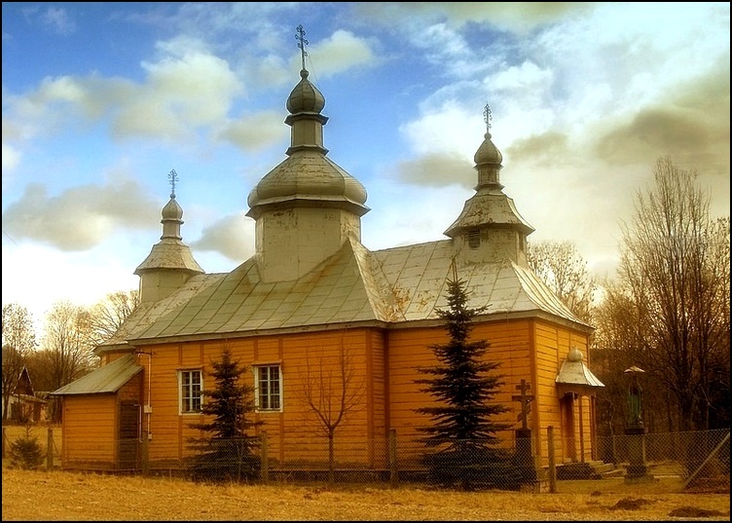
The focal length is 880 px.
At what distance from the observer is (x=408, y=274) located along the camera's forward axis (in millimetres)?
26672

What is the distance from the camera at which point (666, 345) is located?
24438mm

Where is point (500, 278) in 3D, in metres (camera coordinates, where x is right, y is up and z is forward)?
(3.81, -0.47, 24.78)

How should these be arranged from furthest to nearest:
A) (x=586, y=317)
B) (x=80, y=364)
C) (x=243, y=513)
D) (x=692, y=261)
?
(x=80, y=364), (x=586, y=317), (x=692, y=261), (x=243, y=513)

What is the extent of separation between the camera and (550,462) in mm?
17906

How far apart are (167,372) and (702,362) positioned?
15.6m

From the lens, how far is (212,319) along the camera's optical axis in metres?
27.1

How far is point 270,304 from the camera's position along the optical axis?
26750mm

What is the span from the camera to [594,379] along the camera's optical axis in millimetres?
24656

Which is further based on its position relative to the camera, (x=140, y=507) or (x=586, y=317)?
(x=586, y=317)

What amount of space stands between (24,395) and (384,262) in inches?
1418

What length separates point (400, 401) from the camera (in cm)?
2447

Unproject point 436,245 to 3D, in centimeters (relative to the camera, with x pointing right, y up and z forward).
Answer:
(220, 49, 2738)

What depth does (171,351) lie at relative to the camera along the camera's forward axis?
89.1ft

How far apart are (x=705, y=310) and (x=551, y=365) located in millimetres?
4281

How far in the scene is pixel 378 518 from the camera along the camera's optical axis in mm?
12836

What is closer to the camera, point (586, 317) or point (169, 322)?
point (169, 322)

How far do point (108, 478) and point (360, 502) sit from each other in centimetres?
808

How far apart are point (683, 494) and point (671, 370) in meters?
9.10

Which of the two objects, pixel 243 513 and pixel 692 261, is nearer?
pixel 243 513

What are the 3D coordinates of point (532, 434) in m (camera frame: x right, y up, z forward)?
(4.18, -4.34, 21.94)

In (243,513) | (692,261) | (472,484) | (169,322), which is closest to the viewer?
(243,513)

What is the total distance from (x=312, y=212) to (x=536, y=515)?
16010 mm
